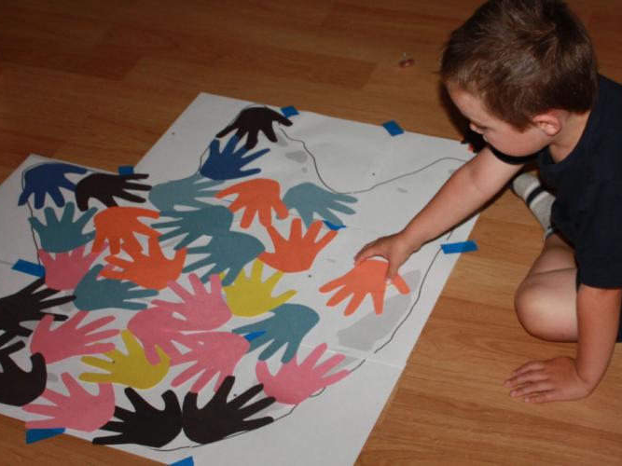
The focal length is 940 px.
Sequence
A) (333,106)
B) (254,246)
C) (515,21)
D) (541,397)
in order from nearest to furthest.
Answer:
(515,21) < (541,397) < (254,246) < (333,106)

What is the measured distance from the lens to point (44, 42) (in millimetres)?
1797

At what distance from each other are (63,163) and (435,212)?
25.0 inches

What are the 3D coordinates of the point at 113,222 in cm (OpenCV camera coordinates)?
(-30, -2, 141)

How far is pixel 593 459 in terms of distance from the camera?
42.6 inches

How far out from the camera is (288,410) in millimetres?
1139

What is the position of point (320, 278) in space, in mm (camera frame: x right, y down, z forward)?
(13, 63, 1306)

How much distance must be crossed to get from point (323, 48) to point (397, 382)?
79 cm

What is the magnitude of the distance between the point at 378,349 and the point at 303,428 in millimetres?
155

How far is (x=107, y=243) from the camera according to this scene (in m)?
1.38

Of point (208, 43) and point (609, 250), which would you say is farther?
point (208, 43)

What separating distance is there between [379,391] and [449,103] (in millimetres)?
626

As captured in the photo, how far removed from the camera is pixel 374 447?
1100mm

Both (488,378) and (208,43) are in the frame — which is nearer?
(488,378)

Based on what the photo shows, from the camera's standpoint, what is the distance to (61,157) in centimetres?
154

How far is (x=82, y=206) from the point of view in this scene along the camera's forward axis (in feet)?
4.74

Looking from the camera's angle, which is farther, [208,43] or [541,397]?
[208,43]

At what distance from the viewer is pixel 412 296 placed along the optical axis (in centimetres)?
128

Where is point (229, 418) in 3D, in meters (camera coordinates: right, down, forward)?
(-0.10, 0.22, 1.13)

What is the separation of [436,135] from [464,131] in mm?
45

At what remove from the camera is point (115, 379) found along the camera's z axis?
1183 mm

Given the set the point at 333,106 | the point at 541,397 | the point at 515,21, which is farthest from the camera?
the point at 333,106

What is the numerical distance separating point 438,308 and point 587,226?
0.98 ft
